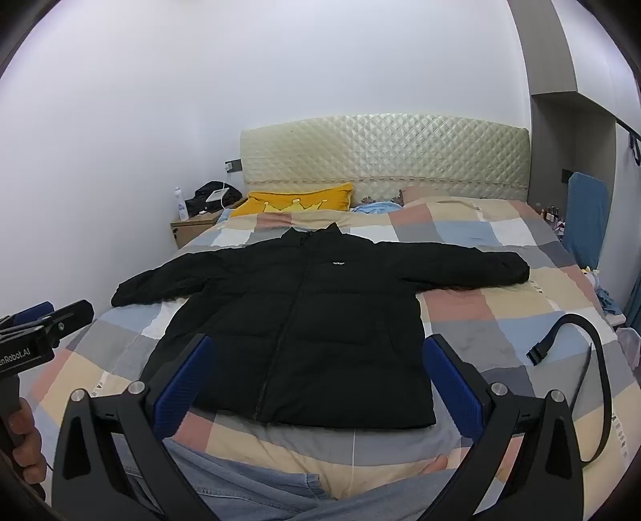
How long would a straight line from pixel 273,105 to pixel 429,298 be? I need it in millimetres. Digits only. 1392
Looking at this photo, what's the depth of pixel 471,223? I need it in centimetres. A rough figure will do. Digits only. 89
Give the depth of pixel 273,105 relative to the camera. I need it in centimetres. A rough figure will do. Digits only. 128
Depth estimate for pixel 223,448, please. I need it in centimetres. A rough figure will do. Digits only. 30
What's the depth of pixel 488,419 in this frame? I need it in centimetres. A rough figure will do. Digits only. 5
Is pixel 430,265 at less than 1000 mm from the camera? Yes
